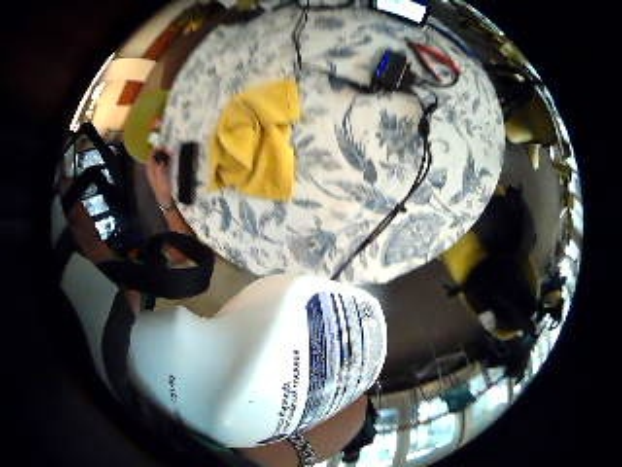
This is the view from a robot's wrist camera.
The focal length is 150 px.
Pixel x=374, y=218 sits 21.5 centimetres from the camera.
Pixel x=236, y=248 and pixel x=411, y=203 sit about 33.2 centimetres from each other.
As the crow flies, pixel x=327, y=181 to pixel x=374, y=218 is 9.0 centimetres.
From the look of it, pixel x=354, y=236 is 22.9 centimetres from the camera.
The distance separating pixel x=331, y=174 and pixel x=245, y=189 is roughly 14.6 centimetres.
